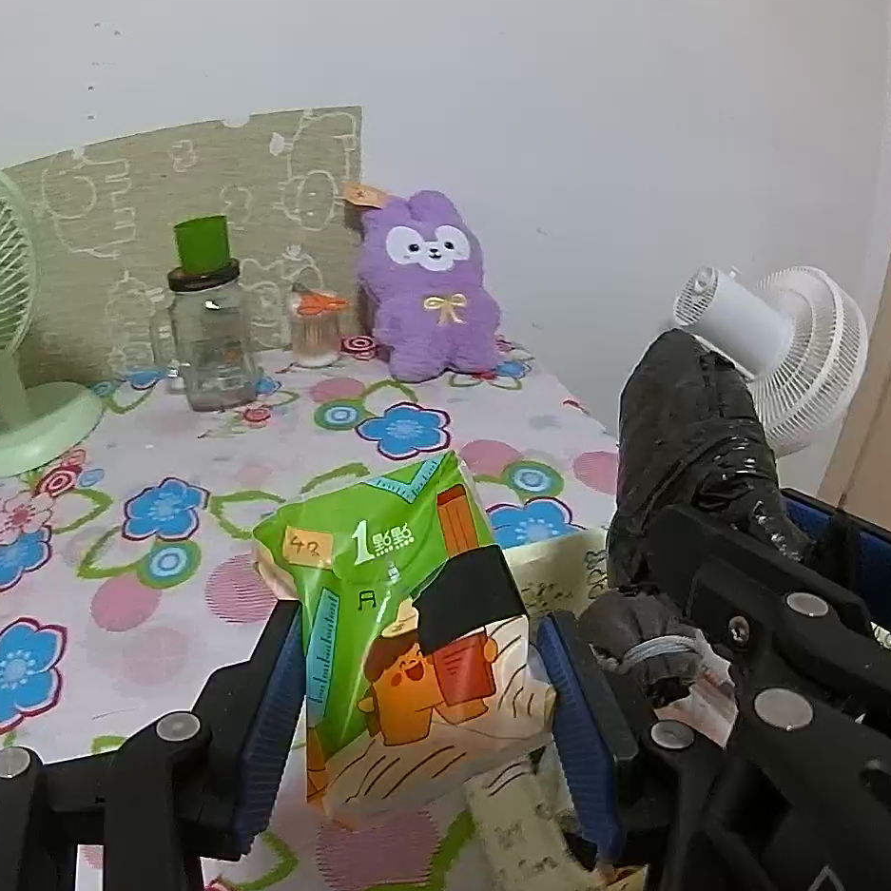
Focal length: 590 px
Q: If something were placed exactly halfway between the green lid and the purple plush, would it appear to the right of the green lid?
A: yes
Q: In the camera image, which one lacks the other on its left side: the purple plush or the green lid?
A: the green lid
